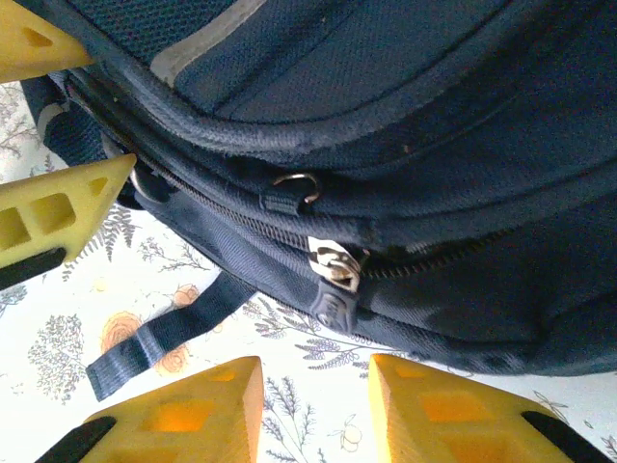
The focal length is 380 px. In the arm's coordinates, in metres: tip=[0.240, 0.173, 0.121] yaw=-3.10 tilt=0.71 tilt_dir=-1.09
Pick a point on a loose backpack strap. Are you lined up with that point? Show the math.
Loose backpack strap: pixel (164, 333)
Going straight down, the gripper lands at: (386, 337)
Error right in the image ≈ -0.134 m
Error up in the image ≈ 0.002 m
Image right, in the arm's axes = (cos(yaw), sin(yaw)) = (cos(-3.10), sin(-3.10)) = (-0.999, -0.042)
Image up, in the arm's axes = (-sin(yaw), cos(yaw)) = (0.042, -0.999)
Move = error right * image right + error up * image up = -0.134 * (-0.999, -0.042) + 0.002 * (0.042, -0.999) = (0.134, 0.004) m
Target = tip + move = (0.240, 0.173) + (0.134, 0.004) = (0.374, 0.177) m
Length of the move = sqrt(0.134^2 + 0.004^2) = 0.134 m
Lined up (within 0.02 m)? 0.134 >= 0.02, so no
